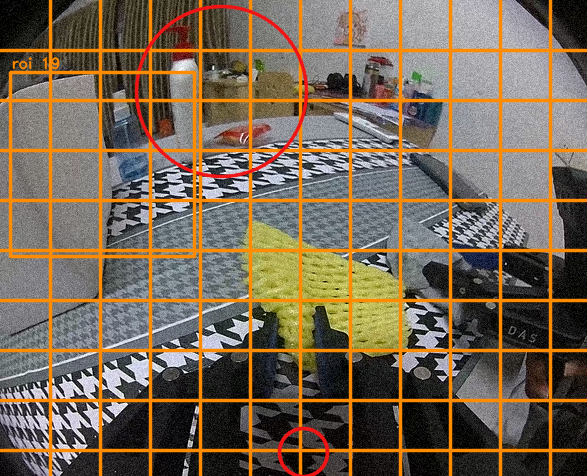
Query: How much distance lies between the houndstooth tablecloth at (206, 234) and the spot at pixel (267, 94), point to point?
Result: 114.4cm
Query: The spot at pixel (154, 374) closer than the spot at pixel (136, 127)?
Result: Yes.
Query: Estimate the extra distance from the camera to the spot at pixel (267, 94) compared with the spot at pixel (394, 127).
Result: By about 32.6cm.
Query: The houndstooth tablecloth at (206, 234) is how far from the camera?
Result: It's about 17.7cm away.
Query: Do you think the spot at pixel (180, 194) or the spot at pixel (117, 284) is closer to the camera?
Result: Pretty sure it's the spot at pixel (117, 284).
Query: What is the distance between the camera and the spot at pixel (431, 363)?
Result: Somewhere near 11.6cm.
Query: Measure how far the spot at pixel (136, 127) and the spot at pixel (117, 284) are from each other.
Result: 21.7cm or so.
